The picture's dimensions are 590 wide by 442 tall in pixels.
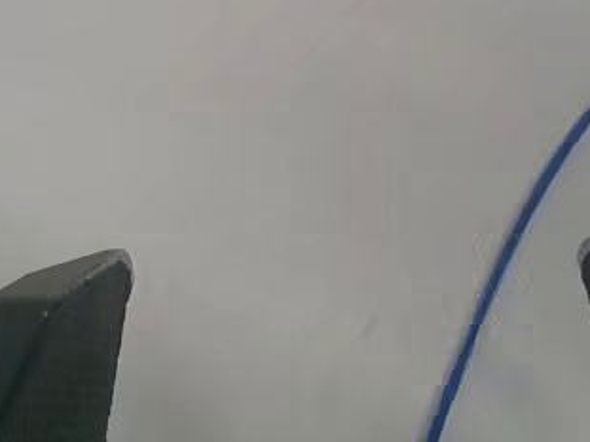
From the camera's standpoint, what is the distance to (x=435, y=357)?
155 millimetres

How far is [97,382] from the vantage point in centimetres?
8.8

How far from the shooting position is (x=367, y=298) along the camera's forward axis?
0.163 m

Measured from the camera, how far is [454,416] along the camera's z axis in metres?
0.148

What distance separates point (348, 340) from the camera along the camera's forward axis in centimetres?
15.9

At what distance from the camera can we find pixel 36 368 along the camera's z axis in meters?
0.069

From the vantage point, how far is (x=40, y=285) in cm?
8.2

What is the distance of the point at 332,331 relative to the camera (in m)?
0.160
